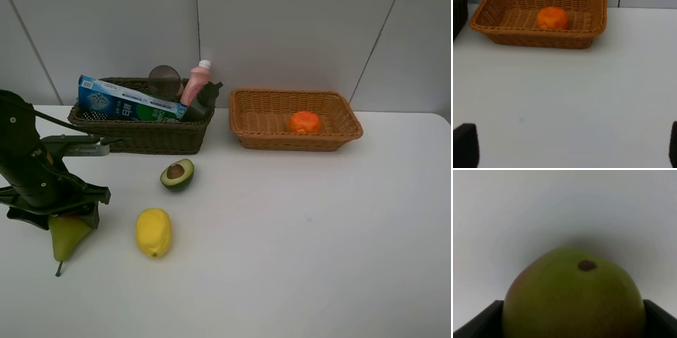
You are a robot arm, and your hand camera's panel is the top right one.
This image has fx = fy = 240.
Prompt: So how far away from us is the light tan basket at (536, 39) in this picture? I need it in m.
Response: 0.536 metres from the camera.

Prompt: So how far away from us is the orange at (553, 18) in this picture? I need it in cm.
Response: That's 53.2 centimetres.

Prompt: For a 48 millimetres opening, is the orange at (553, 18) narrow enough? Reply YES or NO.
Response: NO

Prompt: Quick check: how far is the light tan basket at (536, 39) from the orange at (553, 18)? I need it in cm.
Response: Best guess: 6.0 centimetres.

